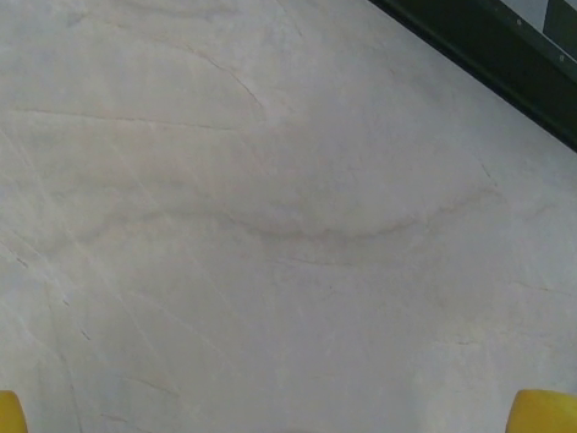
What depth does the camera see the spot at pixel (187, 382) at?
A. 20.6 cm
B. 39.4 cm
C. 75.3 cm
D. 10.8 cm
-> A
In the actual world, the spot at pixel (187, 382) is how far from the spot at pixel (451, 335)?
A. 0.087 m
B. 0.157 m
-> B
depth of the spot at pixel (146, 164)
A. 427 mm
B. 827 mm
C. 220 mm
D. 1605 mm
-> C
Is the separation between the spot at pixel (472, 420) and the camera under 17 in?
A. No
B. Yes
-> B
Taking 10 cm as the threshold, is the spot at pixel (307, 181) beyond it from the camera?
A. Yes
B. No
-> A
